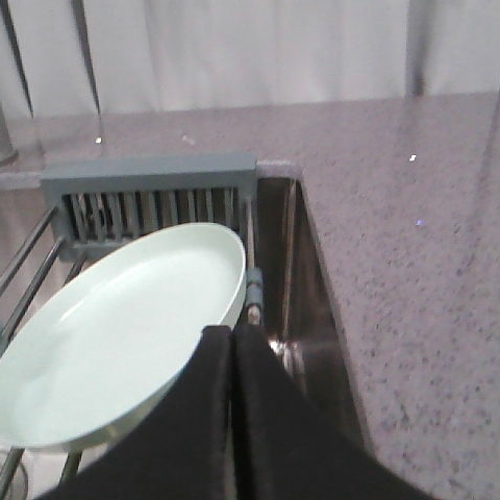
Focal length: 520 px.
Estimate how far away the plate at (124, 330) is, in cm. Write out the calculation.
Physical size: about 17.9 cm
Edges: (11, 444), (227, 228)
Apparent size = sqrt((227 - 11)^2 + (444 - 228)^2) = 305 px
Distance = focal length * physical size / apparent size = 520 * 17.9 / 305 = 30.5 cm
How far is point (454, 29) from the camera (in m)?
0.558
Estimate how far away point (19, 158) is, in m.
0.503
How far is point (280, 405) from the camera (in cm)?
8.3
